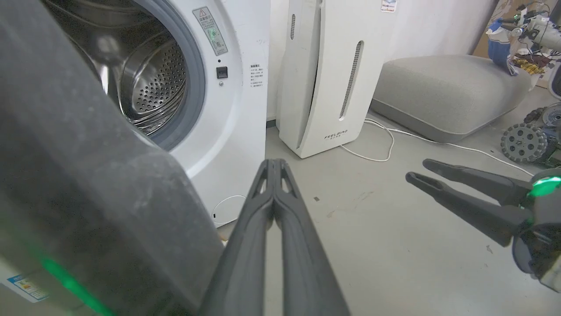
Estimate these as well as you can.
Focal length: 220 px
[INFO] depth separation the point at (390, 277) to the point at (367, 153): 49.0 centimeters
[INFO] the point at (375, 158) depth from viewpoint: 105.3 centimeters
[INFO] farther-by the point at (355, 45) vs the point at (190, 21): 38.4 centimeters
